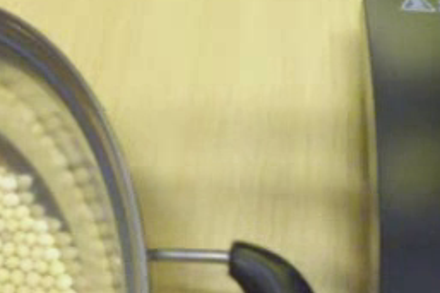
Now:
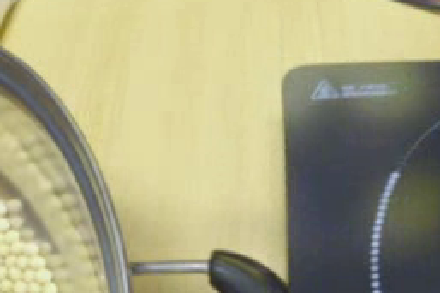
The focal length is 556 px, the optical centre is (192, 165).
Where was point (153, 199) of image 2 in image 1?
[181, 120]
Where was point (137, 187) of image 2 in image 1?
[163, 105]
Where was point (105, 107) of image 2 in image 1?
[121, 15]
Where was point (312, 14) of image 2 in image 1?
out of view
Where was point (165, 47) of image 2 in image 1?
out of view
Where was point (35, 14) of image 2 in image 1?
out of view
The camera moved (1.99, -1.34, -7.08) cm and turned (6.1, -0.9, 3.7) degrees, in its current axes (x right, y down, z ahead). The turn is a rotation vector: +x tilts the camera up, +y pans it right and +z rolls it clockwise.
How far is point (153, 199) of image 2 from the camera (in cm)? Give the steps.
Same point in image 1: (181, 120)
Lens distortion: too large to triangulate
Depth by eye ≈ 31.5 cm
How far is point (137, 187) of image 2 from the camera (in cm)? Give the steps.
Same point in image 1: (163, 105)
Lens distortion: too large to triangulate
Depth by eye ≈ 32.3 cm
